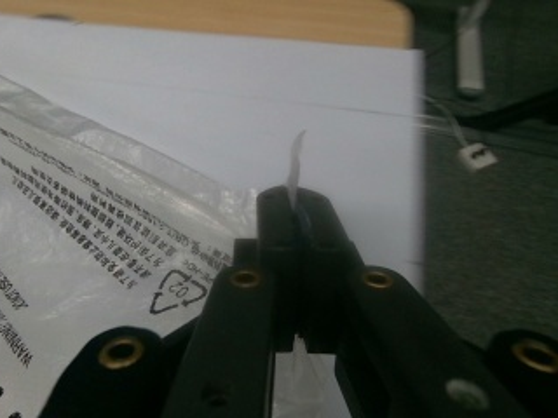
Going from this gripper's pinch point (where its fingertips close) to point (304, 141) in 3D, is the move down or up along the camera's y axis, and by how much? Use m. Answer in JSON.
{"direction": "up", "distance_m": 0.037}

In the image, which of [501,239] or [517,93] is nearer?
[501,239]

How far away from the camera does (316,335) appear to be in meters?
0.081

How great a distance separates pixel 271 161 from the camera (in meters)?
0.165

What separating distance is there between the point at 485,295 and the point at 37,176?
3.019 feet

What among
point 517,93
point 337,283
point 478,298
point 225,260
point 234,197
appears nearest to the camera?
point 337,283

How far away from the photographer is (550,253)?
0.914m

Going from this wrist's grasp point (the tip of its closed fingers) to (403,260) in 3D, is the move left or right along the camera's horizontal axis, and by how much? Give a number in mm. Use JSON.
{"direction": "right", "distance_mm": 43}

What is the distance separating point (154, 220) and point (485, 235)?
960 millimetres

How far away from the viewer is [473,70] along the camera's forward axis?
1.188 metres

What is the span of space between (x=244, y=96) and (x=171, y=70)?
46 millimetres

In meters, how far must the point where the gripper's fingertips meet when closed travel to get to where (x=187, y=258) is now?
0.041

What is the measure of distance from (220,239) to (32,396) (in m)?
0.076

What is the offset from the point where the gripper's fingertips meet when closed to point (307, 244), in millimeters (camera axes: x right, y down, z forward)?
(3, 1, -30)

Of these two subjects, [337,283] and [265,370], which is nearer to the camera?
[265,370]

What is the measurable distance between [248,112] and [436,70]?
1.249 metres

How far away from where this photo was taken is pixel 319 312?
0.079 m

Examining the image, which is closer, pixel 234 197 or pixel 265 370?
pixel 265 370

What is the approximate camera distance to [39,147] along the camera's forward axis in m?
0.164

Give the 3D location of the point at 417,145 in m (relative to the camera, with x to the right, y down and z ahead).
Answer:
(0.061, -0.028, 0.171)

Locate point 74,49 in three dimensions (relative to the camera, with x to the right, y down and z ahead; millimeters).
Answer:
(-116, -91, 208)

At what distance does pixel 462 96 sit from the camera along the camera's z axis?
1.173 metres

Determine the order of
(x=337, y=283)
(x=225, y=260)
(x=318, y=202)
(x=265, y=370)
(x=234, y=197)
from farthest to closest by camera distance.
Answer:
(x=234, y=197)
(x=225, y=260)
(x=318, y=202)
(x=337, y=283)
(x=265, y=370)

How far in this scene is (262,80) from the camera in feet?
0.637

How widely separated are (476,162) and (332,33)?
0.941 metres

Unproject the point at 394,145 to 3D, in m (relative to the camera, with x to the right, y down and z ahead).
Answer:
(0.051, -0.028, 0.171)

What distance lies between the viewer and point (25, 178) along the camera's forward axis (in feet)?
0.517
